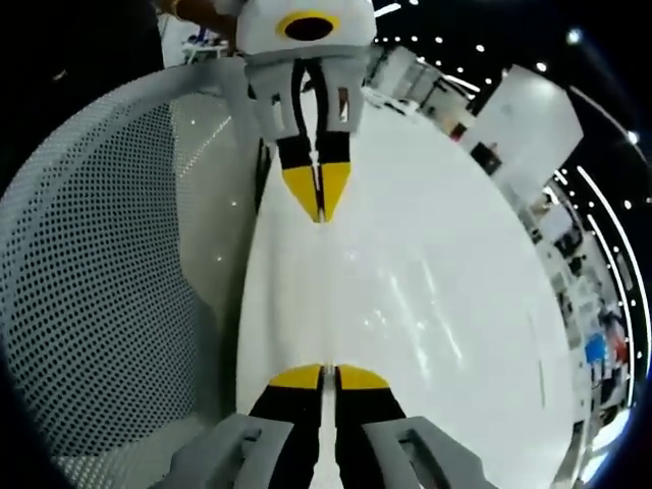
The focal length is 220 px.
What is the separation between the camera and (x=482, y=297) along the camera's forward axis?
0.269m

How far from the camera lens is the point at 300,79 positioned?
11.5 centimetres

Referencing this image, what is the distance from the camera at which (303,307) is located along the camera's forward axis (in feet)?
0.576

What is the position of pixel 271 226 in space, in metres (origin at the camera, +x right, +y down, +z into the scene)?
(-0.054, -0.029, 0.205)

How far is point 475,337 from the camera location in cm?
22.4

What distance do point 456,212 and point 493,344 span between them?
26.1 centimetres

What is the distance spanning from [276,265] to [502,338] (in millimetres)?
359

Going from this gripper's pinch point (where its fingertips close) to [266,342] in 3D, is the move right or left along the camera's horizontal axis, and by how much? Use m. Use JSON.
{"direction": "left", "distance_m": 0.057}

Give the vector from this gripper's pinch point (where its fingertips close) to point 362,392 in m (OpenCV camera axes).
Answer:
(0.003, -0.001, -0.054)

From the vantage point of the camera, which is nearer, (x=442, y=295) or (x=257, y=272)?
(x=257, y=272)

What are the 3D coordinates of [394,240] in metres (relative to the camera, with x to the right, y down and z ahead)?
(0.083, -0.019, 0.255)

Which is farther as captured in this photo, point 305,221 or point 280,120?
point 305,221

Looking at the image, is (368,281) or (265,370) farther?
(368,281)

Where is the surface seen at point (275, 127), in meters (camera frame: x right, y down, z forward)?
(-0.036, -0.092, 0.130)

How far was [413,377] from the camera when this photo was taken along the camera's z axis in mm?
173

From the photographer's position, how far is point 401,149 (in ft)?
1.420

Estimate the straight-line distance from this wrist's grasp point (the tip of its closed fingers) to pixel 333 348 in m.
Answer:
0.043

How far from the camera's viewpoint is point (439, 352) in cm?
19.6

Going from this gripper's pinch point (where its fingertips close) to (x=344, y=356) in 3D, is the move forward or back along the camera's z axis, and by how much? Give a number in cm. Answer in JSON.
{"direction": "forward", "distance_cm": 3.8}

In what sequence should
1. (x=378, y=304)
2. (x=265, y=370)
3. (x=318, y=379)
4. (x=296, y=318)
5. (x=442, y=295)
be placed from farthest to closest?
(x=442, y=295) > (x=378, y=304) > (x=296, y=318) > (x=265, y=370) > (x=318, y=379)

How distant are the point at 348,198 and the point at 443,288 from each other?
0.169 meters

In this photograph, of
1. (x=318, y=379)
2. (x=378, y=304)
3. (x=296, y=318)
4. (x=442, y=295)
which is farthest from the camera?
(x=442, y=295)

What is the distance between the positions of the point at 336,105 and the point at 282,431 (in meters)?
0.175

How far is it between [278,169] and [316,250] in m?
0.122

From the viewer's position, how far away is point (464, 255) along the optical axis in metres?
0.302

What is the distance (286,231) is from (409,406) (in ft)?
0.686

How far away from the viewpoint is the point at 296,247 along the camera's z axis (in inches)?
8.02
